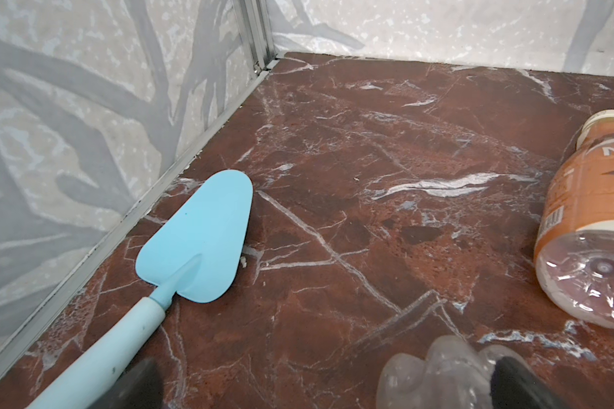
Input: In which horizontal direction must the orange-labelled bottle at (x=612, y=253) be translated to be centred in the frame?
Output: left
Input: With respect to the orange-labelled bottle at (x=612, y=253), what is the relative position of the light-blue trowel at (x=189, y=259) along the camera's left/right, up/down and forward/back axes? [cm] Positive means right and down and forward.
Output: -22.2, 1.5, 6.4
